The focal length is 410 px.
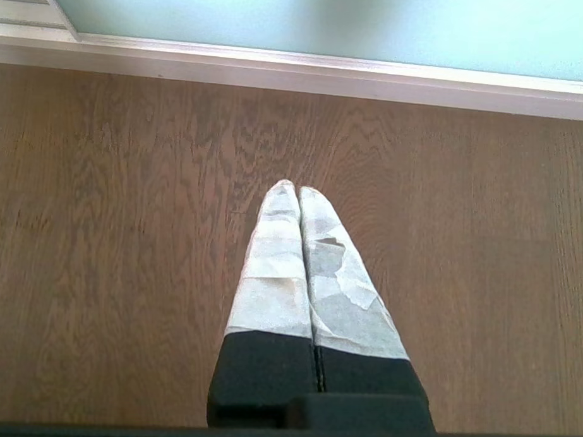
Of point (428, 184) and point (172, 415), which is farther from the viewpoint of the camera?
point (428, 184)

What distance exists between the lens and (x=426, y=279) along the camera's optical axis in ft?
2.156

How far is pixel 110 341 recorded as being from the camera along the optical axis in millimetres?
583

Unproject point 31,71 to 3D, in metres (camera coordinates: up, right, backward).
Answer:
(0.249, -0.438, -0.645)

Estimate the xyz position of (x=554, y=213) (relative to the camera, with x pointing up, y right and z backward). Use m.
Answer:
(0.008, 0.430, -0.699)

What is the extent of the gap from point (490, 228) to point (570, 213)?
0.462 ft

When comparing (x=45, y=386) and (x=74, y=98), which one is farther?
(x=74, y=98)

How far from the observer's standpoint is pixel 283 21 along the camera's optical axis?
1.760 ft

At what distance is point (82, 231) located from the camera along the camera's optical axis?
60.8 cm

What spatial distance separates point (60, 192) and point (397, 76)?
56.0 centimetres

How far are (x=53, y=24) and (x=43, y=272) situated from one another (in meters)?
0.378

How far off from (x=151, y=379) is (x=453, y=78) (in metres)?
0.643

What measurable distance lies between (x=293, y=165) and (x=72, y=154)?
358mm

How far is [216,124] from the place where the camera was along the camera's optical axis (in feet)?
2.171

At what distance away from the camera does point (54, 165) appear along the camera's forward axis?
24.48 inches

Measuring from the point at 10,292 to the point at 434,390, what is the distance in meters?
0.661

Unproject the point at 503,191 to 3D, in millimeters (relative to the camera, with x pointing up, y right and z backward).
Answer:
(44, 346, -694)

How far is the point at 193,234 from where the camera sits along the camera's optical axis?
62.7 cm

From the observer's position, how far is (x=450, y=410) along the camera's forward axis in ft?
2.060

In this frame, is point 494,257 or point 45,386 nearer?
point 45,386

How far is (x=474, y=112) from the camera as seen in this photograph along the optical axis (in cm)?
70.8
